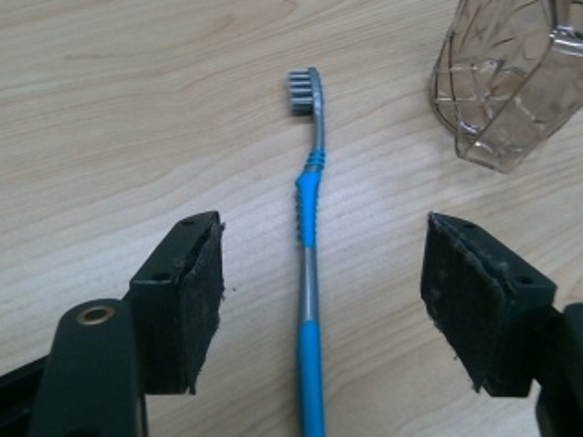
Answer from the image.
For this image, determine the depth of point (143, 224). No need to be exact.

Maybe 18cm.

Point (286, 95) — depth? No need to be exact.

22cm.

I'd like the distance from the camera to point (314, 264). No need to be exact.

Around 16cm.

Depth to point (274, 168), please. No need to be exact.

19cm from the camera.

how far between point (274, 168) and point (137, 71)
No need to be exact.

It's about 10cm.

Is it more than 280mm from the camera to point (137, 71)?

No

